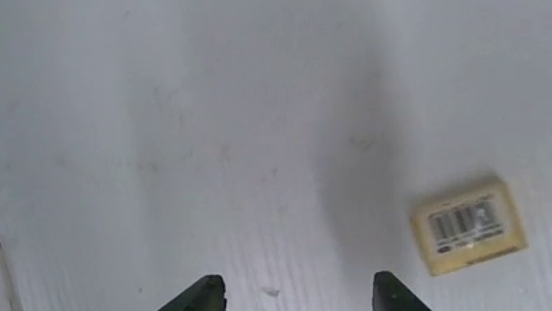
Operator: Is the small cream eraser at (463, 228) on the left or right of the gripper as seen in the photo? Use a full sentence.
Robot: In the photo, the small cream eraser at (463, 228) is found to the right of the gripper.
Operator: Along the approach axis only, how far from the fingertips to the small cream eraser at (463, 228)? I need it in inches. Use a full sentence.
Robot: Ignoring sideways offset, the small cream eraser at (463, 228) is ahead of the fingertips along the tool axis by 1.3 in.
